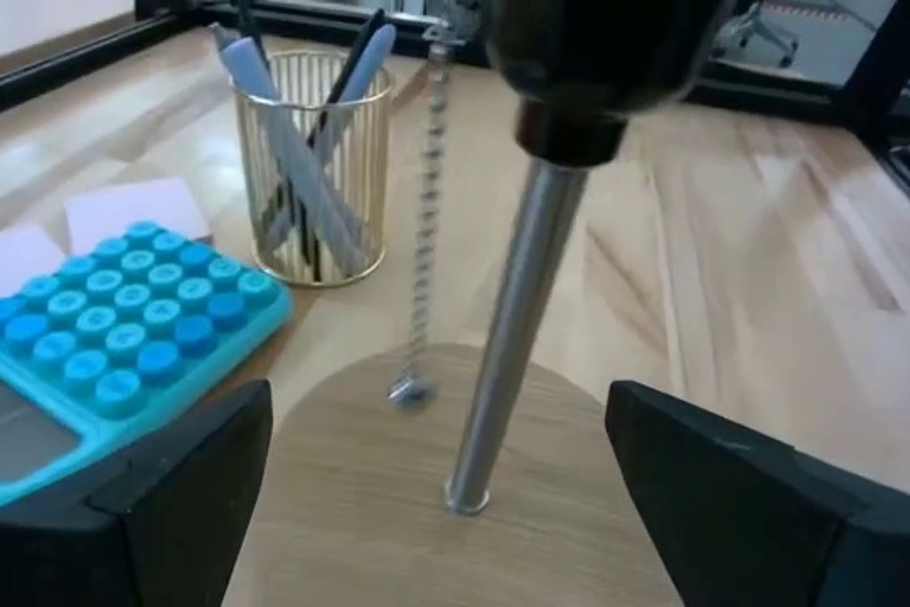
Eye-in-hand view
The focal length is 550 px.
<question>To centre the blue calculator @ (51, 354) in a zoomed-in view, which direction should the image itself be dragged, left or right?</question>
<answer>right</answer>
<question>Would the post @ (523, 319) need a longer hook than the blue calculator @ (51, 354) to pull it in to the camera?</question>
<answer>no</answer>
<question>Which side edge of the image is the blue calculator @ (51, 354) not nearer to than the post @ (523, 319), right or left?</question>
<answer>right</answer>
